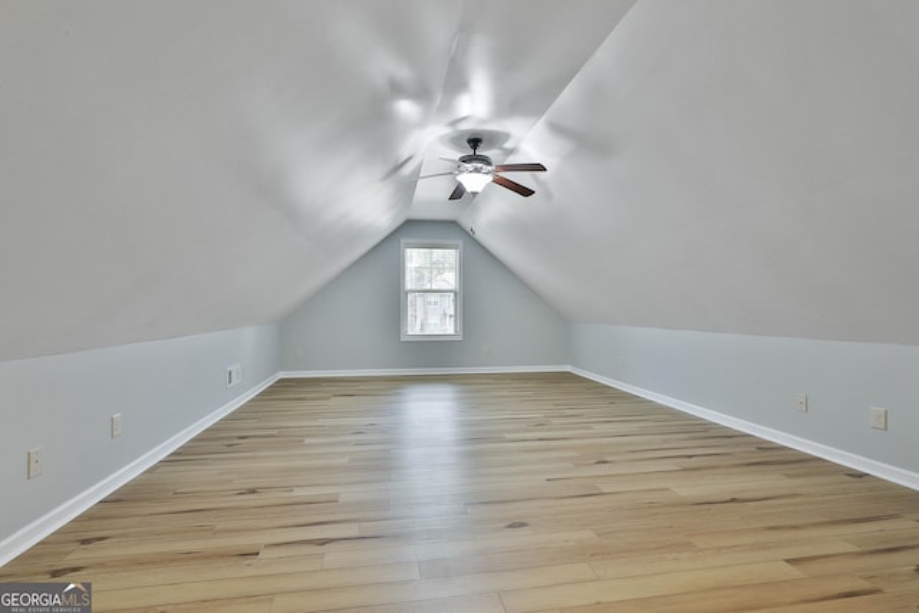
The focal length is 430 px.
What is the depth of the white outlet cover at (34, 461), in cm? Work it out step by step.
Edge pixels: (34, 447), (34, 478)
Physical span ≈ 12.4 cm
Apparent span = 478 - 447 = 31 px
Distance from the camera = focal length × physical span / apparent span = 430 × 12.4 / 31 = 172.0 cm
